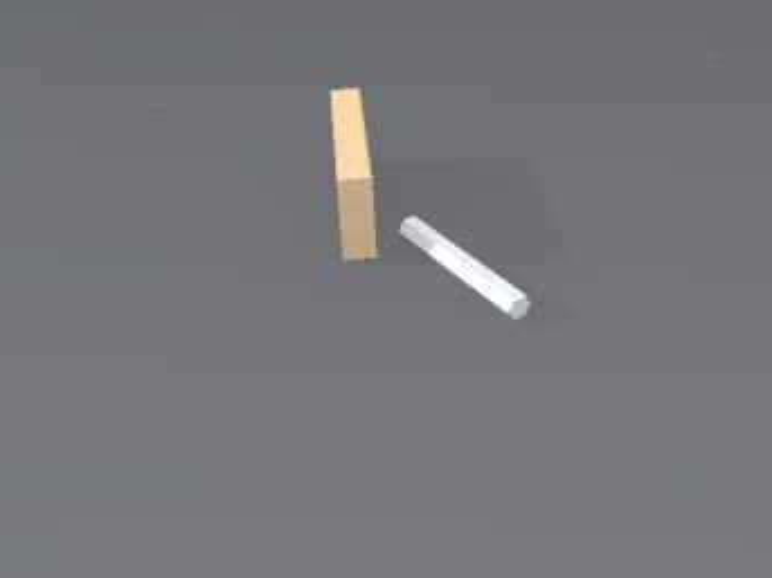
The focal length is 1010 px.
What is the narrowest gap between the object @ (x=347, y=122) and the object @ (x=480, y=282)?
0.7 centimeters
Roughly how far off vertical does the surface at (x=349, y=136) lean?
90 deg
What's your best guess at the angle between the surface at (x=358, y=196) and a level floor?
90 deg
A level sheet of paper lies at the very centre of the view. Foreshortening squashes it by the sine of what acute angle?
33 deg
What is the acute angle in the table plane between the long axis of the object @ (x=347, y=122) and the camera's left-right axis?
86 deg
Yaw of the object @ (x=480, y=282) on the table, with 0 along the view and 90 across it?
30 deg
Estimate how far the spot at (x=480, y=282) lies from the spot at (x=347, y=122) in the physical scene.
7.1 centimeters
